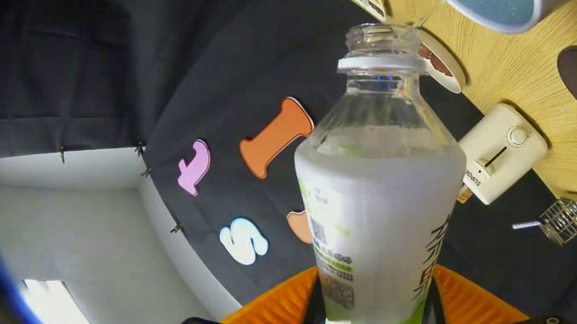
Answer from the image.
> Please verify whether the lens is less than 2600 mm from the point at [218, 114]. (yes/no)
yes
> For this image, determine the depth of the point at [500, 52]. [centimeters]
22.8
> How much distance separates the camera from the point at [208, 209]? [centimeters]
127.3
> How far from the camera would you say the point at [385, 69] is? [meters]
0.080
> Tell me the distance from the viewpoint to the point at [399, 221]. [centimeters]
7.4
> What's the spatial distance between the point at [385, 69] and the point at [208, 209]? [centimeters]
129.8
